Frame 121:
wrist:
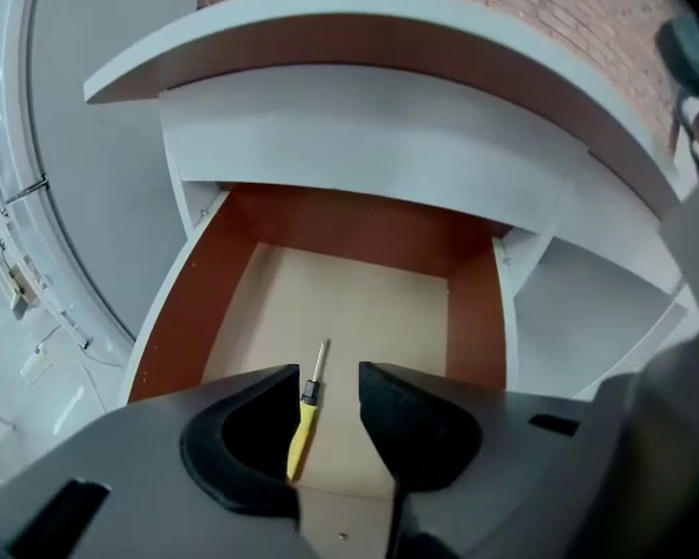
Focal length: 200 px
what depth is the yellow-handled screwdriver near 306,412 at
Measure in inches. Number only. 6.9
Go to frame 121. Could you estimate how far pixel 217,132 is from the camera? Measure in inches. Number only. 4.2
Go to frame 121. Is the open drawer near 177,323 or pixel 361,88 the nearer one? pixel 361,88
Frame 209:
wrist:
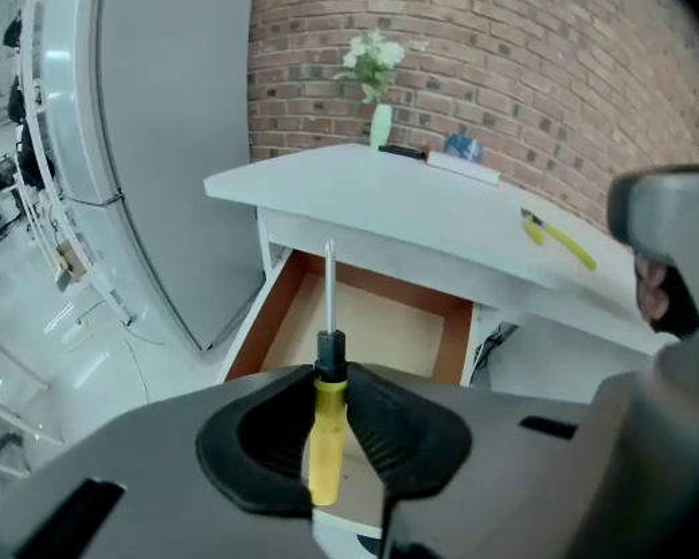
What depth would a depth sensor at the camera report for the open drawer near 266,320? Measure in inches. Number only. 11.4
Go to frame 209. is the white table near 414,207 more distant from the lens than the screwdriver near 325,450 yes
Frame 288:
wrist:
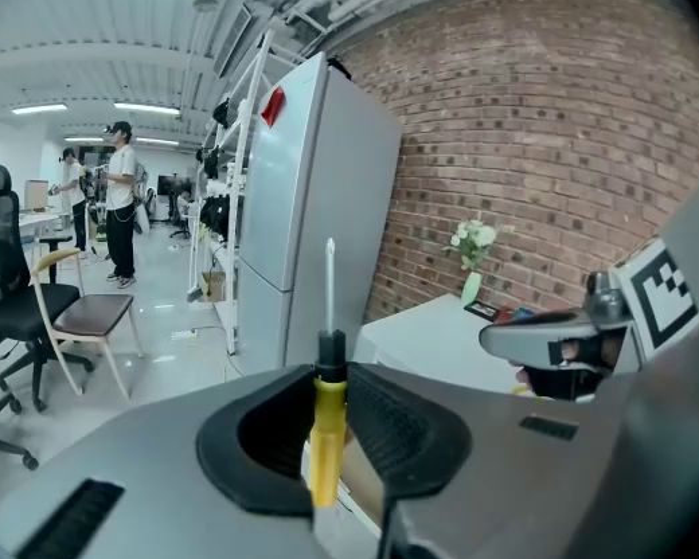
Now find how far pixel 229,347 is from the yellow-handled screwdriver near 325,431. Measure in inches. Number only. 51.5
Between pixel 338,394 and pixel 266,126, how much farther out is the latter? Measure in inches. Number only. 23.0
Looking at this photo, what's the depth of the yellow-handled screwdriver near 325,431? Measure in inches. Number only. 4.2
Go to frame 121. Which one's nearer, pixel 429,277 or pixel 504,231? pixel 504,231
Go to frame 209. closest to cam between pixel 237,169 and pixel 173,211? pixel 237,169
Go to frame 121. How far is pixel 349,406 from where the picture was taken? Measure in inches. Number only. 7.5
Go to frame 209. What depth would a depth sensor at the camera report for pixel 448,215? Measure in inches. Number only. 6.7
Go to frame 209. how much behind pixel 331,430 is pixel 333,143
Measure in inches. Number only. 20.3
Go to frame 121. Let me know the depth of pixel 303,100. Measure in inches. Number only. 3.6
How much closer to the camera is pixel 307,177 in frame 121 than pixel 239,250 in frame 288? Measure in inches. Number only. 32.5
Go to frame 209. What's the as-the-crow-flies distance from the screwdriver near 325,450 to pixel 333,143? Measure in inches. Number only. 30.2
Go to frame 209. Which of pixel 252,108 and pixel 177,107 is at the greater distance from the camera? pixel 252,108
